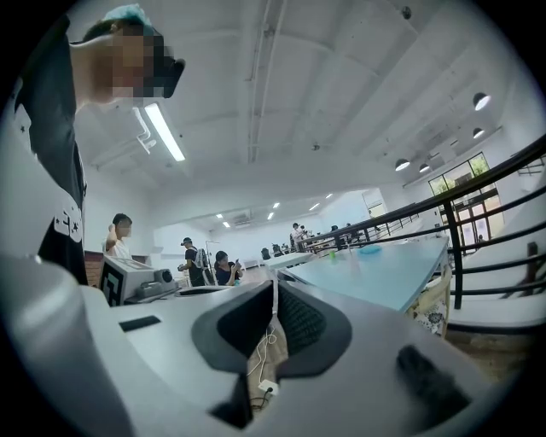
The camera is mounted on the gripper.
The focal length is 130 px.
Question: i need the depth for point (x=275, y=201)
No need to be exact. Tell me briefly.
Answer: In this image, the depth of point (x=275, y=201) is roughly 138 in.

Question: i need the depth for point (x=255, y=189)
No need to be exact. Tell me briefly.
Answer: In this image, the depth of point (x=255, y=189) is roughly 136 in.

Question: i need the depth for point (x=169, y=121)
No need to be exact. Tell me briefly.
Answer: In this image, the depth of point (x=169, y=121) is roughly 67 in.

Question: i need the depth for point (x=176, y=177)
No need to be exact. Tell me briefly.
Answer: In this image, the depth of point (x=176, y=177) is roughly 121 in.

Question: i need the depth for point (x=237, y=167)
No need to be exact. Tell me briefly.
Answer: In this image, the depth of point (x=237, y=167) is roughly 136 in.

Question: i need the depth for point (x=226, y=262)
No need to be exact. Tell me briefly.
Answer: In this image, the depth of point (x=226, y=262) is roughly 79 in.

